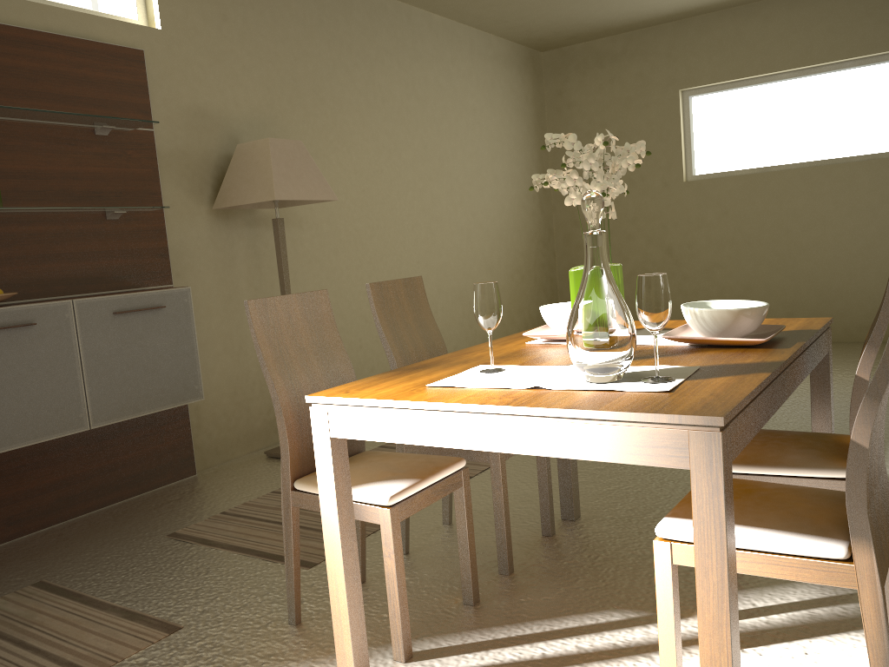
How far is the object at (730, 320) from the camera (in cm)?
216.2
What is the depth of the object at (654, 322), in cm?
167.6
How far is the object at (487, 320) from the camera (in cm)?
199.2
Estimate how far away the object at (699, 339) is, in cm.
216.8
